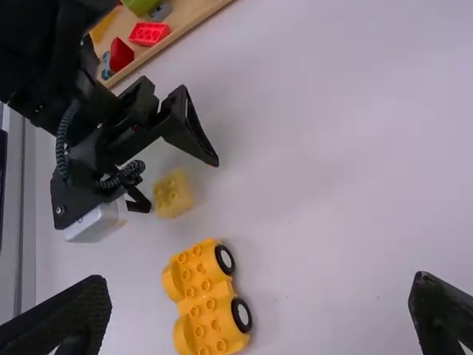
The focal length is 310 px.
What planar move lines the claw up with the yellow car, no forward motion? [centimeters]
3.6cm left, 14.5cm down
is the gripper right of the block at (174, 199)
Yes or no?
yes
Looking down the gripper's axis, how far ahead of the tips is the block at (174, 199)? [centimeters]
approx. 20.5cm
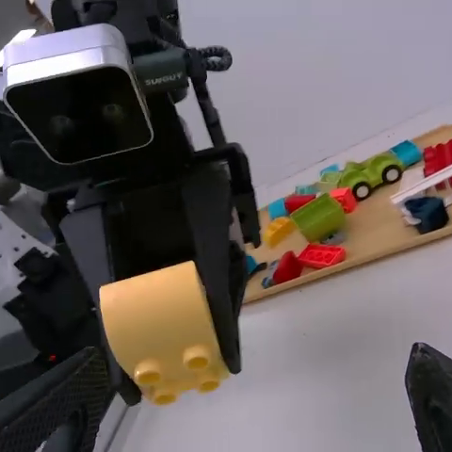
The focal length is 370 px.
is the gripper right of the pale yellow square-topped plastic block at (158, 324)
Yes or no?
yes
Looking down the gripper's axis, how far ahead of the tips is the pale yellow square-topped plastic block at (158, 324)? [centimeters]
approx. 2.3cm
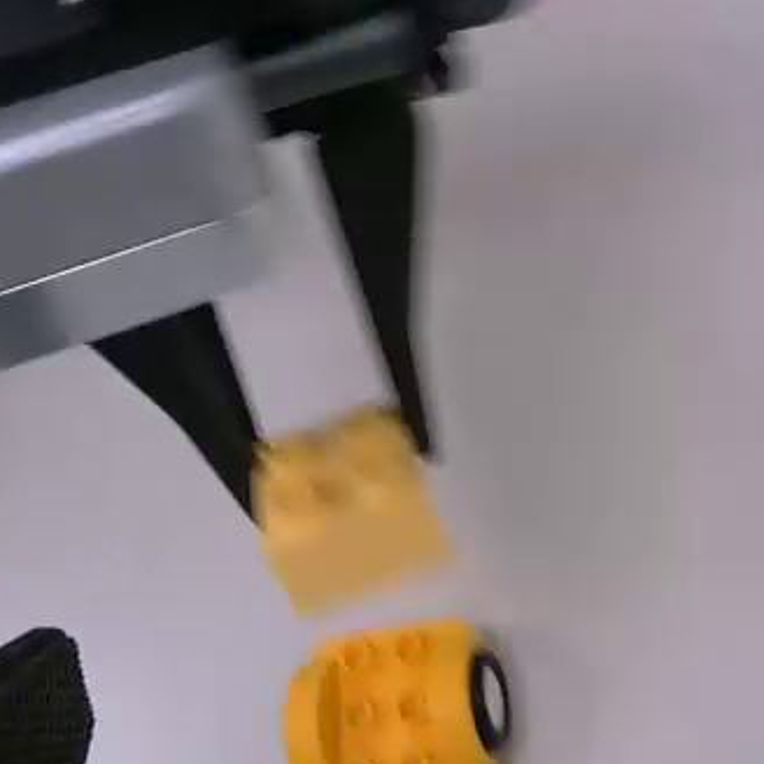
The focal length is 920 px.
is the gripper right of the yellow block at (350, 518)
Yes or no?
yes
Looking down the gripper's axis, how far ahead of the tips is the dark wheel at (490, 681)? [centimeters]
approx. 13.2cm
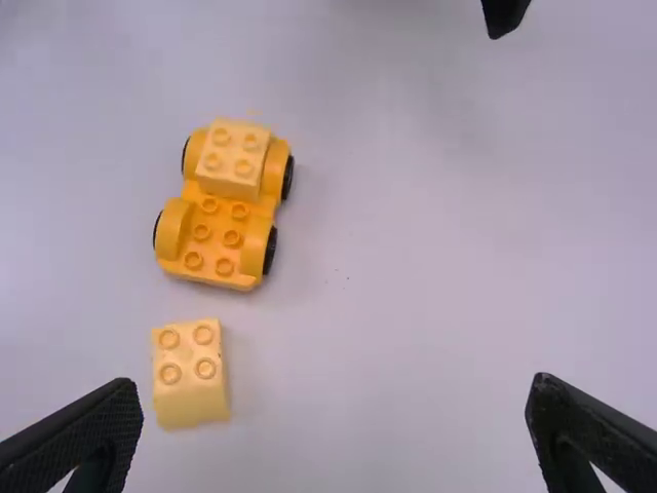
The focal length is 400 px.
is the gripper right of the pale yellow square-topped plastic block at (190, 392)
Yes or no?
yes
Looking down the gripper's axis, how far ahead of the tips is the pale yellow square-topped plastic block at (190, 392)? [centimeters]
approx. 6.6cm
